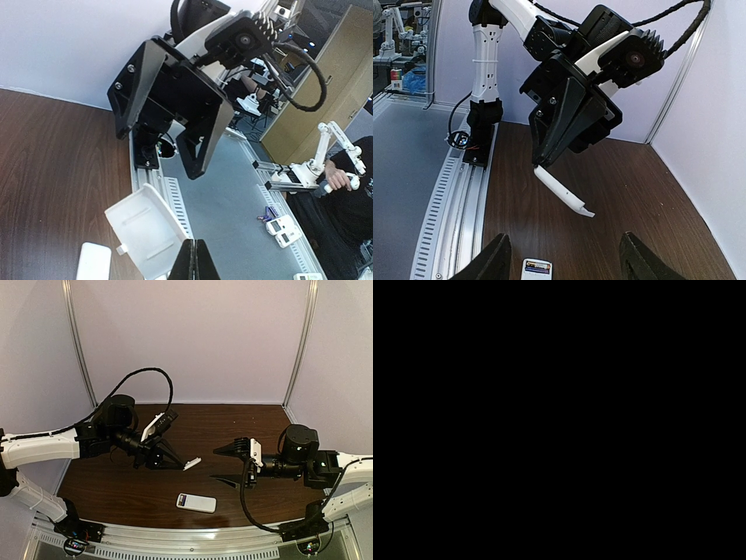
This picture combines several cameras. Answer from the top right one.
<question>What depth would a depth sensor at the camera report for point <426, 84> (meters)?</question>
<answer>0.600 m</answer>
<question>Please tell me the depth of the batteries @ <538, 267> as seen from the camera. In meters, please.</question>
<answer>0.314 m</answer>
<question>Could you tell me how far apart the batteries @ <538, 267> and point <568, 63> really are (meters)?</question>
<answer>0.344 m</answer>
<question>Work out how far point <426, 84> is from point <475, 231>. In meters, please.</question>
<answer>0.573 m</answer>
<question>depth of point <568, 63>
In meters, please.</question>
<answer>0.179 m</answer>
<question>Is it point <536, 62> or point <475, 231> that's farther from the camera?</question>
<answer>point <536, 62></answer>
